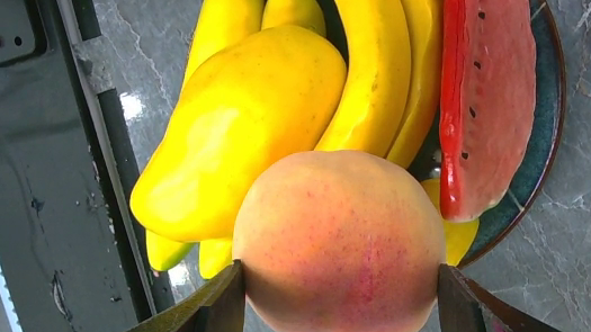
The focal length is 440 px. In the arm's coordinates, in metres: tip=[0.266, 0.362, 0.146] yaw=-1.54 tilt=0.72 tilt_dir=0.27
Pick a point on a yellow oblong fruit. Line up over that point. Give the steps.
Yellow oblong fruit: pixel (259, 102)
Going straight down, the gripper lands at: (343, 278)
Error right in the image ≈ -0.043 m
Error up in the image ≈ 0.061 m
Image right, in the arm's axes = (cos(yaw), sin(yaw)) = (cos(-1.54), sin(-1.54)) = (0.031, -1.000)
Image up, in the arm's axes = (-sin(yaw), cos(yaw)) = (1.000, 0.031)
Move = error right × image right + error up × image up = -0.043 × (0.031, -1.000) + 0.061 × (1.000, 0.031) = (0.060, 0.045) m
Target = tip + move = (0.266, 0.362) + (0.060, 0.045) = (0.326, 0.407) m
Distance to move = √(0.060² + 0.045²) = 0.075 m
Lined up to begin with (within 0.02 m)? 0.075 ≥ 0.02, so no
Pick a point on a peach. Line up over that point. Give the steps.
Peach: pixel (340, 249)
Going straight down, the gripper lands at: (343, 278)
Error right in the image ≈ 0.001 m
Error up in the image ≈ 0.013 m
Image right, in the arm's axes = (cos(yaw), sin(yaw)) = (cos(-1.54), sin(-1.54)) = (0.031, -1.000)
Image up, in the arm's axes = (-sin(yaw), cos(yaw)) = (1.000, 0.031)
Move = error right × image right + error up × image up = 0.001 × (0.031, -1.000) + 0.013 × (1.000, 0.031) = (0.013, -0.001) m
Target = tip + move = (0.266, 0.362) + (0.013, -0.001) = (0.279, 0.361) m
Distance to move = √(0.013² + (-0.001)²) = 0.013 m
Lined up to begin with (within 0.02 m)? 0.013 < 0.02, so yes
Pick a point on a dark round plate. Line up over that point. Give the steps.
Dark round plate: pixel (500, 218)
Going straight down, the gripper lands at: (343, 278)
Error right in the image ≈ 0.063 m
Error up in the image ≈ 0.004 m
Image right, in the arm's axes = (cos(yaw), sin(yaw)) = (cos(-1.54), sin(-1.54)) = (0.031, -1.000)
Image up, in the arm's axes = (-sin(yaw), cos(yaw)) = (1.000, 0.031)
Move = error right × image right + error up × image up = 0.063 × (0.031, -1.000) + 0.004 × (1.000, 0.031) = (0.006, -0.063) m
Target = tip + move = (0.266, 0.362) + (0.006, -0.063) = (0.272, 0.299) m
Distance to move = √(0.006² + (-0.063)²) = 0.063 m
Lined up to begin with (within 0.02 m)? 0.063 ≥ 0.02, so no
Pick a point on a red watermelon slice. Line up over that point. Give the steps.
Red watermelon slice: pixel (490, 47)
Going straight down, the gripper lands at: (343, 278)
Error right in the image ≈ 0.051 m
Error up in the image ≈ 0.085 m
Image right, in the arm's axes = (cos(yaw), sin(yaw)) = (cos(-1.54), sin(-1.54)) = (0.031, -1.000)
Image up, in the arm's axes = (-sin(yaw), cos(yaw)) = (1.000, 0.031)
Move = error right × image right + error up × image up = 0.051 × (0.031, -1.000) + 0.085 × (1.000, 0.031) = (0.087, -0.048) m
Target = tip + move = (0.266, 0.362) + (0.087, -0.048) = (0.353, 0.314) m
Distance to move = √(0.087² + (-0.048)²) = 0.099 m
Lined up to begin with (within 0.02 m)? 0.099 ≥ 0.02, so no
